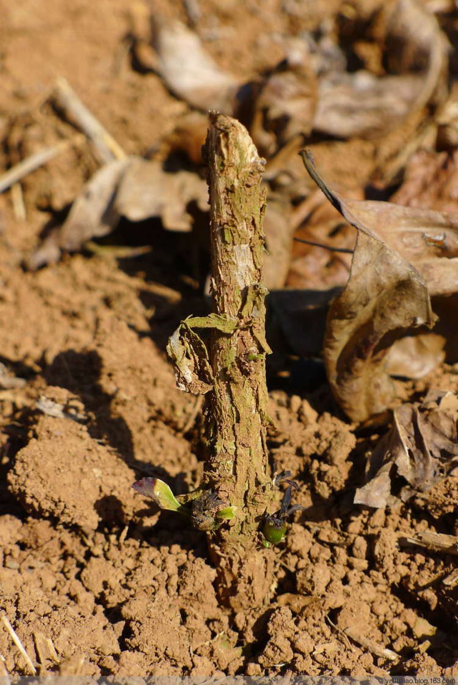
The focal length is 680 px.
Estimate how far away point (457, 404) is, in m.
0.20
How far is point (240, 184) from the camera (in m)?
0.15
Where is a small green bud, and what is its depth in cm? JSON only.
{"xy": [160, 494], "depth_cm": 16.6}
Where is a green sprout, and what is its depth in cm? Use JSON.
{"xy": [194, 510], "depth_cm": 16.7}
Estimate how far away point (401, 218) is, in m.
0.20
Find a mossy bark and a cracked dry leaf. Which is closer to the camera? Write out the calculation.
Mossy bark: at (234, 366), depth ≈ 16.1 cm
Cracked dry leaf: at (370, 307), depth ≈ 18.9 cm
Depths: 16.1 < 18.9
Closer: mossy bark
